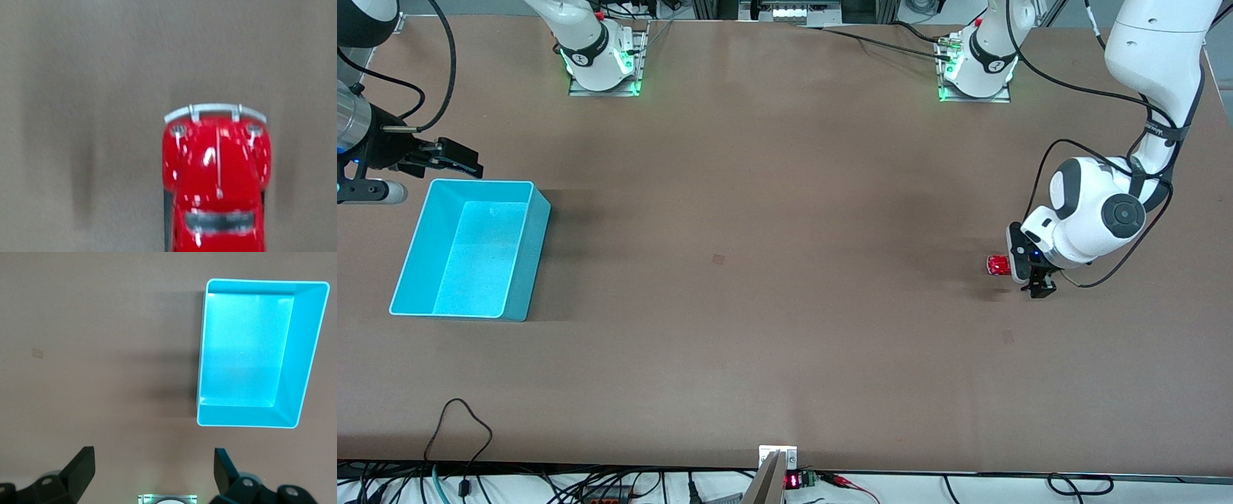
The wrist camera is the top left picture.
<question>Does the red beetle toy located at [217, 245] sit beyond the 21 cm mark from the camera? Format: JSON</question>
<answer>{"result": false}</answer>
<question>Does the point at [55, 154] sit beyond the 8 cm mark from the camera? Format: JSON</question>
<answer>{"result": true}</answer>
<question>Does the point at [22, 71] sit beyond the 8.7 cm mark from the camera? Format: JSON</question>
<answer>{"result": true}</answer>
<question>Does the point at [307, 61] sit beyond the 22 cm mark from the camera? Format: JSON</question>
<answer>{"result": false}</answer>
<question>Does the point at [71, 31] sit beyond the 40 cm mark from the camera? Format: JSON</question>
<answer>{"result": false}</answer>
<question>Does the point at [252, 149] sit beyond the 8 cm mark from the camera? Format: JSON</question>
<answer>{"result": true}</answer>
